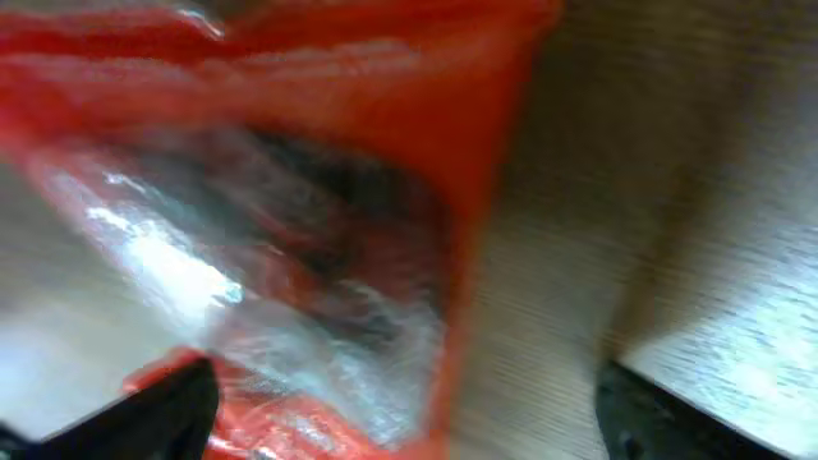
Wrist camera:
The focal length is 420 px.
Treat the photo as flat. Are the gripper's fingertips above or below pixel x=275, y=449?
above
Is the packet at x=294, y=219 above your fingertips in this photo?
yes
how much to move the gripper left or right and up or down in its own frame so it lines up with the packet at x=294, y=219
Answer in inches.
1.2 inches to the left; 1.0 inches up
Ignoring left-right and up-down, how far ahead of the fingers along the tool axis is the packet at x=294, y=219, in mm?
around 33 millimeters
